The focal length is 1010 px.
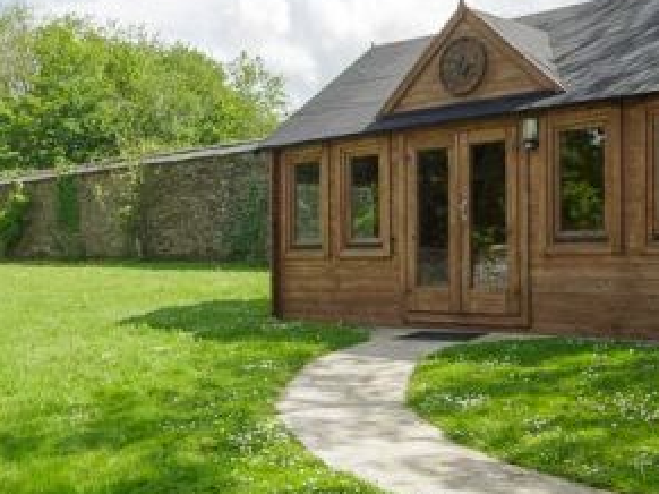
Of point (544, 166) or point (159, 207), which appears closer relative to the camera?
point (544, 166)

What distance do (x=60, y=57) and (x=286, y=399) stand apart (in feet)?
186

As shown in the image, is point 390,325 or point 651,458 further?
point 390,325

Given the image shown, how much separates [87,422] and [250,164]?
21.1 metres

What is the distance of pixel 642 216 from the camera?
1389cm

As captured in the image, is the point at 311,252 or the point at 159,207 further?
the point at 159,207

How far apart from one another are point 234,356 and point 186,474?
5231mm

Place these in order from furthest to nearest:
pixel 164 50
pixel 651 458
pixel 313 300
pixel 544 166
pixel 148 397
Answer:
pixel 164 50
pixel 313 300
pixel 544 166
pixel 148 397
pixel 651 458

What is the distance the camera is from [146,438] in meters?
8.65

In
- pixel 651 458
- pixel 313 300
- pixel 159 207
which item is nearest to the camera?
pixel 651 458

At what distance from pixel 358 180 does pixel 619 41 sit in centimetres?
443

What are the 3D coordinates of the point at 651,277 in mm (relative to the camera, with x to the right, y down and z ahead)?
(4157, 414, 13814)

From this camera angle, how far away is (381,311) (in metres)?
16.7

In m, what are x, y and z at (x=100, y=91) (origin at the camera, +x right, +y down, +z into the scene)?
(-13.64, -9.24, 59.20)

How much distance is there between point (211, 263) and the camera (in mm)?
29950

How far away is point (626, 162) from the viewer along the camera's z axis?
14.0 meters

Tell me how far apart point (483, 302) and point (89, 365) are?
6358 mm

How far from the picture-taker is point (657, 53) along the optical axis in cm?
1446

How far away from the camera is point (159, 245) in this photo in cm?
3308

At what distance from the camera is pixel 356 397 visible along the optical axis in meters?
10.7

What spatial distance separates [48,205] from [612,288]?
26971 mm

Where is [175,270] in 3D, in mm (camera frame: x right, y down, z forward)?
(-4251, 651, 27431)

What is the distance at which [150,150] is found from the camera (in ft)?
125
